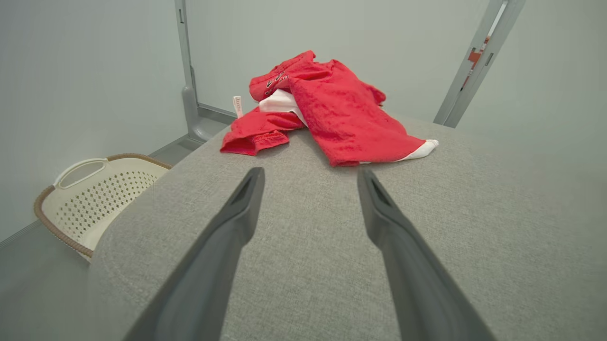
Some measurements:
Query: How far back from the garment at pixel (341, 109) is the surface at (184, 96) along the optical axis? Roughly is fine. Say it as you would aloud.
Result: Four hundred sixty-seven millimetres
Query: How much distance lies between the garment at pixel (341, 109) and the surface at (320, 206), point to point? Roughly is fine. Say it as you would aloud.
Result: One hundred thirty-nine millimetres
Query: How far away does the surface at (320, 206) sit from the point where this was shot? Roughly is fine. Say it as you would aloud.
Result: Two hundred fifty millimetres
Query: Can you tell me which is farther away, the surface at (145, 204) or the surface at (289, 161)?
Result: The surface at (289, 161)
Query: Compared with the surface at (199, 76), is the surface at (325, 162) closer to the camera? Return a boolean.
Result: True
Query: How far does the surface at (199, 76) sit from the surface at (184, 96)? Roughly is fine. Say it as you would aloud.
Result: Two hundred seventy-six millimetres
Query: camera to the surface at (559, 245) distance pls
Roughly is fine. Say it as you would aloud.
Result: Two hundred thirty-nine millimetres
